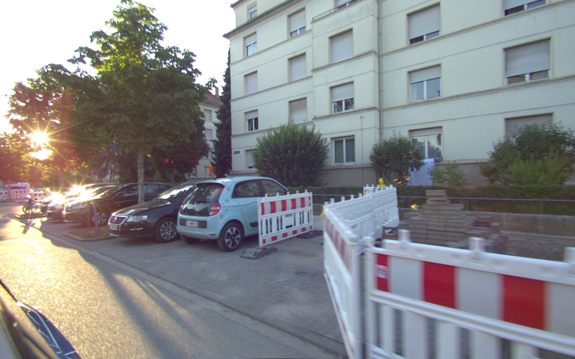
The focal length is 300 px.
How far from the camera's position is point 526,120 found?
1274 centimetres

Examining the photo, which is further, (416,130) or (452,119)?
(416,130)

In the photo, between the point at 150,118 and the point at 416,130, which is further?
the point at 416,130

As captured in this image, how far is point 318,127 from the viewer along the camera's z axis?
18.7 meters

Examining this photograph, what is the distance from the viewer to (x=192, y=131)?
9.37 meters

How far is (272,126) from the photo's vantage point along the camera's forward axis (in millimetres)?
22261

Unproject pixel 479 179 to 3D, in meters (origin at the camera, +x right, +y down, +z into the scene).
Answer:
(9.02, 0.04, 13.69)

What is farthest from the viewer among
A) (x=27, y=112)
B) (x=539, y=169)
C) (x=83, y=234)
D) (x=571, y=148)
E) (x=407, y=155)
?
(x=27, y=112)

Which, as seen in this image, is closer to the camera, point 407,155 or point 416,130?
point 407,155

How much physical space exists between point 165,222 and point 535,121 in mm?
14838

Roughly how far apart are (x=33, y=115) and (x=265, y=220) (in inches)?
603

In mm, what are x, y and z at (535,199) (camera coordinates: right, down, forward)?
(6122, 487, 7235)

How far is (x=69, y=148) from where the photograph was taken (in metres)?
16.0

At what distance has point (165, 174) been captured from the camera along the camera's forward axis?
2396 cm

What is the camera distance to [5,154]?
31012 mm

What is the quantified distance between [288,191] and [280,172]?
8.08 m

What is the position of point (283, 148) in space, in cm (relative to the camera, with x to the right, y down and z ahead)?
(1, -149, 1522)

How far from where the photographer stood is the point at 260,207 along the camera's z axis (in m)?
6.34

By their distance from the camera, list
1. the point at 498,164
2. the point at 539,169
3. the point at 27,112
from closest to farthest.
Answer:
the point at 539,169, the point at 498,164, the point at 27,112

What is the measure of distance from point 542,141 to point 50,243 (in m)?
15.2

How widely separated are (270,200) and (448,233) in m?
3.34

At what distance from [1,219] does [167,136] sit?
38.7 ft

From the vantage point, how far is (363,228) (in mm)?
8433
